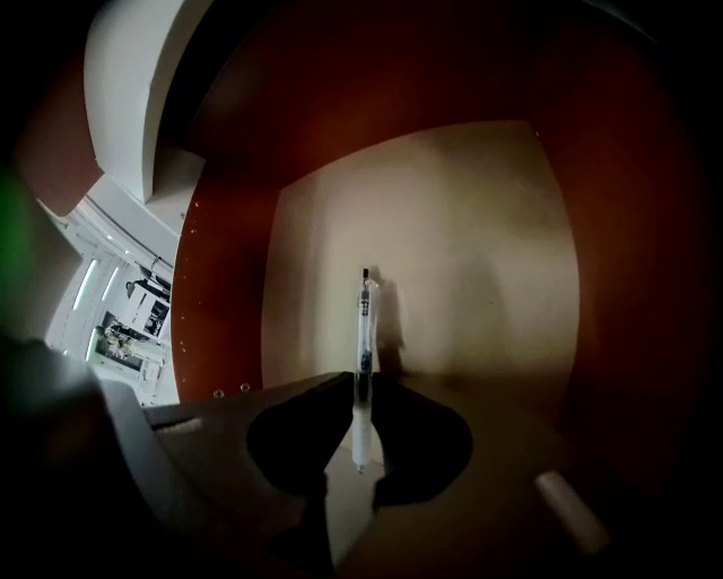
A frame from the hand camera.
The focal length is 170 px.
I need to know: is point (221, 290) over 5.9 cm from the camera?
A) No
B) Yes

B)

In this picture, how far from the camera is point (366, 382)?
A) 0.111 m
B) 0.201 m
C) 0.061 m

A)

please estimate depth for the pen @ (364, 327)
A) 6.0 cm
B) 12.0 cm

B)

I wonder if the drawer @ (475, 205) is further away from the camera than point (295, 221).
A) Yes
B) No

B)

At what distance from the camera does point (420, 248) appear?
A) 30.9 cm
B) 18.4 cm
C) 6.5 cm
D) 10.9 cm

D)

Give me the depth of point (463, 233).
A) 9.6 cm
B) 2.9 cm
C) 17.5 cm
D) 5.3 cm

A)

